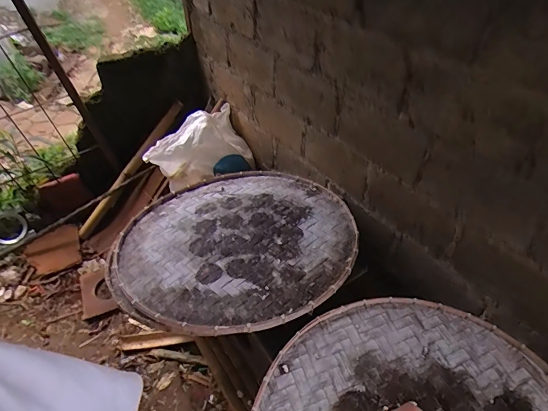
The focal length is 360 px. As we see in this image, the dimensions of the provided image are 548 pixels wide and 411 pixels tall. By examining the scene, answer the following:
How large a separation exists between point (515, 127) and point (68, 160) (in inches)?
70.42

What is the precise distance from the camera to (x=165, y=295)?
89.2 cm

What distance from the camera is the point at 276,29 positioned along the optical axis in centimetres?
118.9

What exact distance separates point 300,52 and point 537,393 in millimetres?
1057

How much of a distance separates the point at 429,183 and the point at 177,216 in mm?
759

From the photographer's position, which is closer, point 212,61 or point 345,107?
point 345,107

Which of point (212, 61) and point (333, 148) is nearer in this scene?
point (333, 148)

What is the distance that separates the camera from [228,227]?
1.07m

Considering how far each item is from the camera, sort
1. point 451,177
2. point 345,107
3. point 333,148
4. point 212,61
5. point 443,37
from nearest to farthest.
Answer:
point 443,37
point 451,177
point 345,107
point 333,148
point 212,61

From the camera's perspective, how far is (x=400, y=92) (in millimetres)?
901

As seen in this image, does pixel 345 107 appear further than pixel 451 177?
Yes

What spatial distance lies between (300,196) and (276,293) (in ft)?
1.39

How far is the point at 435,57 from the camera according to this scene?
0.79 metres

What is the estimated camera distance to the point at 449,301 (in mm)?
1073

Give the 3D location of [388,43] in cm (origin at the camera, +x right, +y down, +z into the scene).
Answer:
(27.5, -38.9, 85.6)

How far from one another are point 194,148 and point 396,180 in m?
0.77

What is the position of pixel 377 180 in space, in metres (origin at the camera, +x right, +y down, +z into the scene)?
(0.321, -0.077, 1.112)

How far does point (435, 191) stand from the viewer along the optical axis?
0.95 meters

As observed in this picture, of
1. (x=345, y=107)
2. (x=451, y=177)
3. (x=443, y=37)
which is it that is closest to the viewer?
(x=443, y=37)

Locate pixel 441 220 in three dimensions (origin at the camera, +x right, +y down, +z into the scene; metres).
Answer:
(0.462, 0.042, 0.984)

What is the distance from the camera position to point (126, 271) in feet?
3.15

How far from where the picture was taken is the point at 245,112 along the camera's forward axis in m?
1.52

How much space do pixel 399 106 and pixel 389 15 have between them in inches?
8.43
